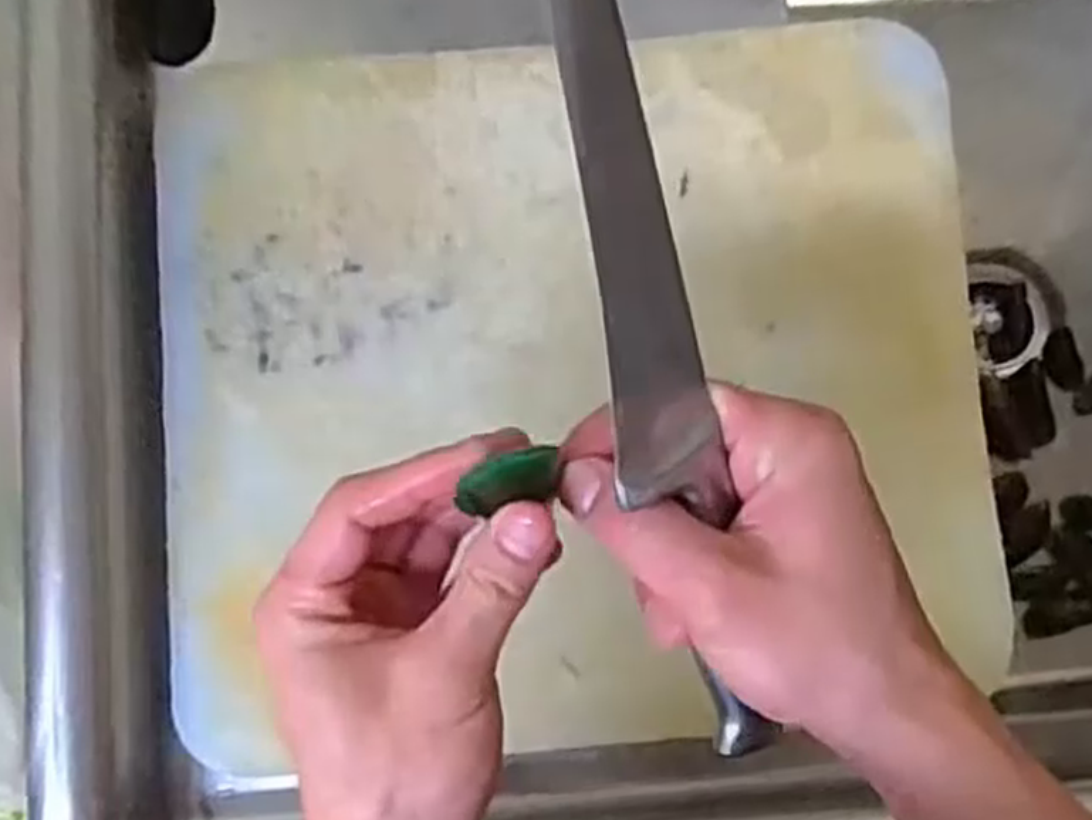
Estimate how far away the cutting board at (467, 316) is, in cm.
53.8
